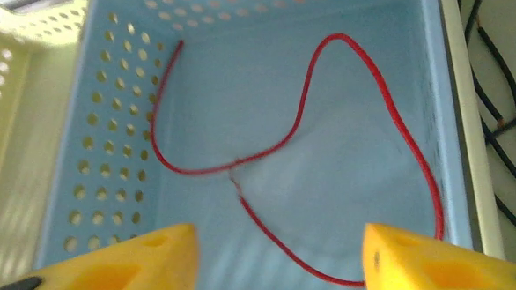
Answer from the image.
Relative to where the jaws point in the wrist view, the yellow basket at (455, 54) is 34 mm up.
The side of the gripper that the yellow basket at (455, 54) is on is the right.
Taken left-right from the claw, the blue basket at (129, 115) is located 107 mm left.
Along the tool axis, the blue basket at (129, 115) sits beyond the tool tip by 153 mm.
From the viewpoint of this photo, the yellow basket at (455, 54) is 135 mm away.
